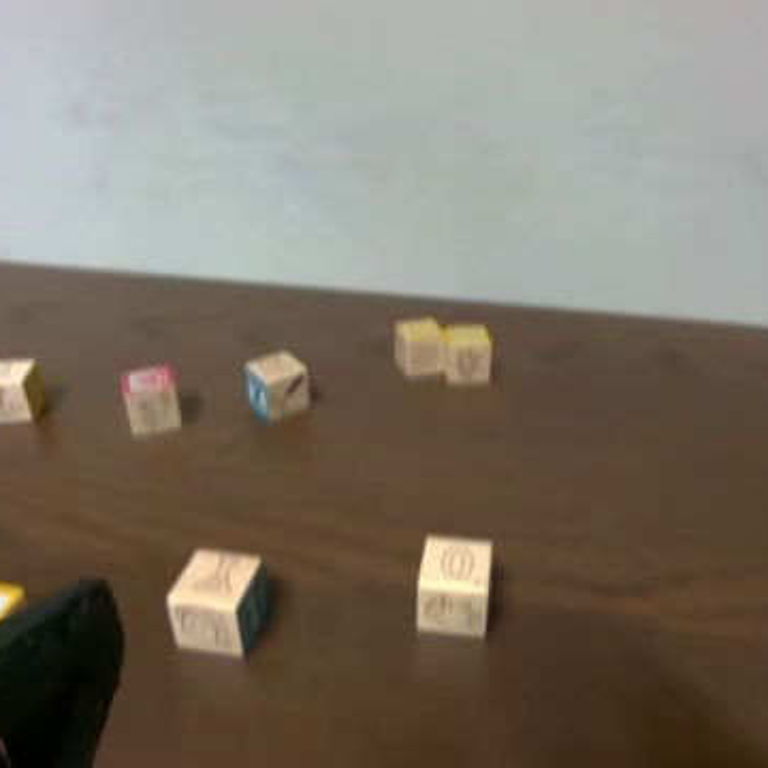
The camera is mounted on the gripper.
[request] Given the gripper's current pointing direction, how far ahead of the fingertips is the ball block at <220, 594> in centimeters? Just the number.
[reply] 14.6
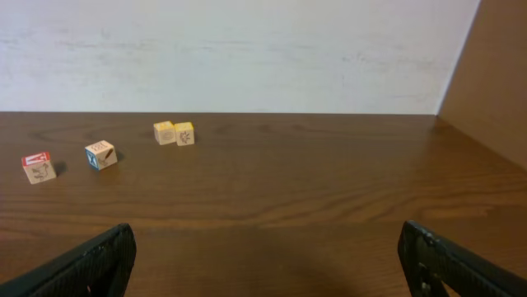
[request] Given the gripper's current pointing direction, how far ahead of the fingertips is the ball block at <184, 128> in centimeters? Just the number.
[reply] 36.5
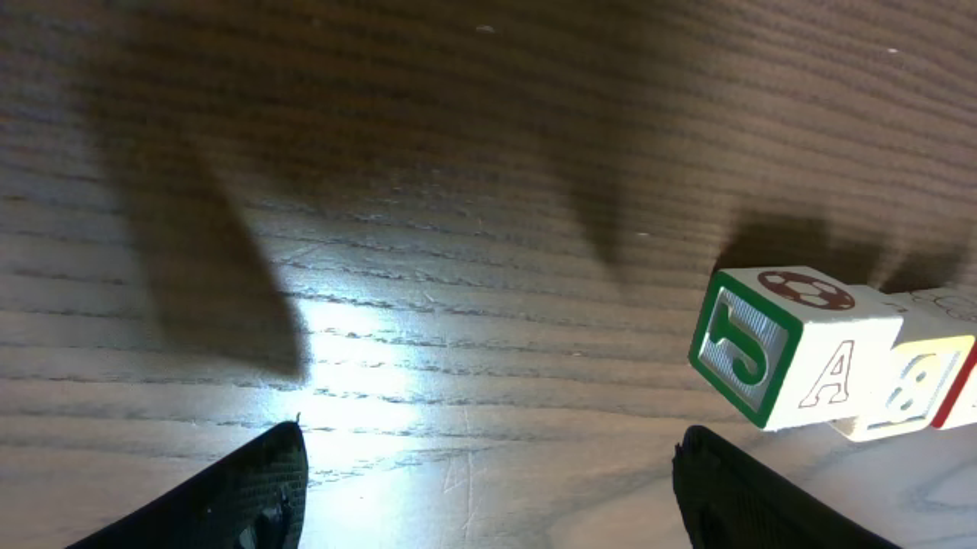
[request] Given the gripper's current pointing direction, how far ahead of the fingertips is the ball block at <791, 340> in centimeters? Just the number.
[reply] 0.7
